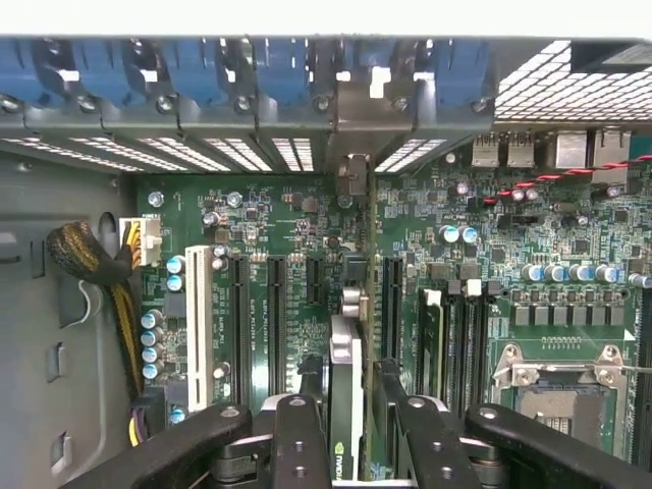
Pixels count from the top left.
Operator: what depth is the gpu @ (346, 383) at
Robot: Close to 148 millimetres.
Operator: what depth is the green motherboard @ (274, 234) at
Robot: Close to 214 millimetres.
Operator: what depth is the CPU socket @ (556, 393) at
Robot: Close to 220 millimetres.
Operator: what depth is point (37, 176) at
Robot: Close to 146 millimetres.
